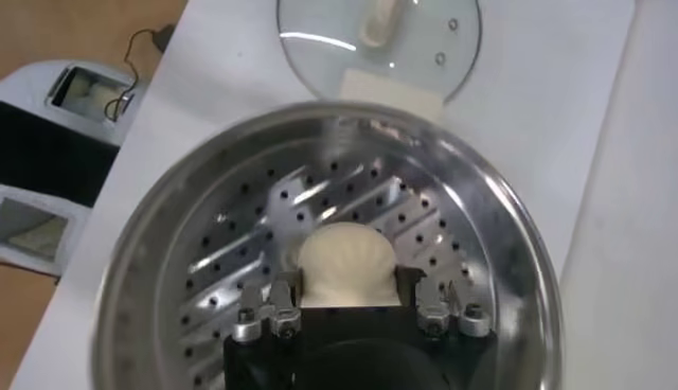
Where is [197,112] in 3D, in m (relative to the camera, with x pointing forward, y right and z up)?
(0.446, -0.185, 0.113)

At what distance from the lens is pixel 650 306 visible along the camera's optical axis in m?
0.470

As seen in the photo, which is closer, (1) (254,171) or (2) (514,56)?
(1) (254,171)

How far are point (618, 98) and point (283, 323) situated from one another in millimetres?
584

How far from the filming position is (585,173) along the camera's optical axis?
0.481m

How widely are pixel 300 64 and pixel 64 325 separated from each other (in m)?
0.428

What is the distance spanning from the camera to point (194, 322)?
0.280 metres

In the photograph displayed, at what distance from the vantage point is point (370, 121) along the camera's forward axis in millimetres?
268

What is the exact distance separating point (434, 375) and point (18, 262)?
46.38 inches

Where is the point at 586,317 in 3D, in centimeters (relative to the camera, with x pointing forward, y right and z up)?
(46.1, 32.6, -15.5)

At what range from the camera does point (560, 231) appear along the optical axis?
471 millimetres

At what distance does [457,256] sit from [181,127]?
14.30 inches

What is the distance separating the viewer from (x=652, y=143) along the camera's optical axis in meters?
0.492

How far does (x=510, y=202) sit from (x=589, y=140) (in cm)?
34.7

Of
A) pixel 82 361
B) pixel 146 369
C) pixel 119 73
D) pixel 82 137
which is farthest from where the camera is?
pixel 119 73

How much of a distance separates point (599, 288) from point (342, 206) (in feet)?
1.323

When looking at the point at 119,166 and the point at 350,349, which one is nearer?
the point at 350,349

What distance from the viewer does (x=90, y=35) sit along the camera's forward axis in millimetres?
1121

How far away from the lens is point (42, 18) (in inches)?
43.94

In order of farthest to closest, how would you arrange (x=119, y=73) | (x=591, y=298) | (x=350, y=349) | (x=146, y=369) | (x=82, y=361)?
(x=119, y=73)
(x=591, y=298)
(x=82, y=361)
(x=146, y=369)
(x=350, y=349)

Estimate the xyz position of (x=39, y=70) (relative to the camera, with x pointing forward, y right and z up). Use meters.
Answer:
(0.948, -0.828, 0.359)

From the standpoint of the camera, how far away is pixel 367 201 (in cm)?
29.4

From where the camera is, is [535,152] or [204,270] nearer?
[204,270]
